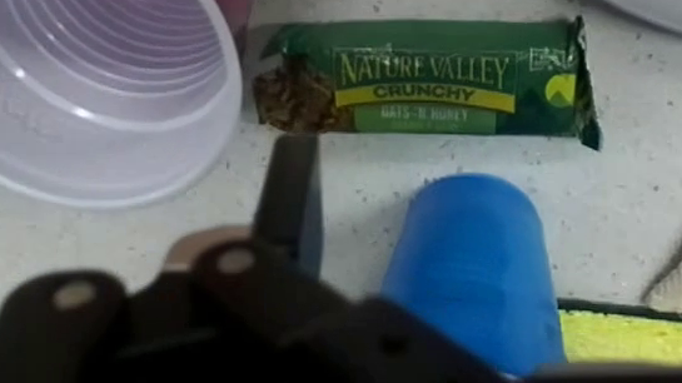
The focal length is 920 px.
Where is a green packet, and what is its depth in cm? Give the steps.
Pixel: (383, 74)
Edge pixels: (426, 21), (426, 133)
Span in pixels = 133 - 21 = 112 px
Actual span ≈ 4.1 cm
Depth = focal length · actual span / span in pixels = 920 · 4.1 / 112 = 33.7 cm
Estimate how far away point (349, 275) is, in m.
0.404
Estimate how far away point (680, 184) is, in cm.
36.2
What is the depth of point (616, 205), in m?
0.370
